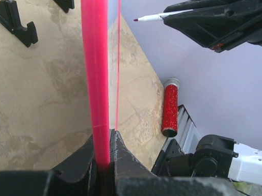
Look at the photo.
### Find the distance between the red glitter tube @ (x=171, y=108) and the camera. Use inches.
22.6 in.

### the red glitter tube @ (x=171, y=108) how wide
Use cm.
The red glitter tube @ (x=171, y=108): about 4.2 cm.

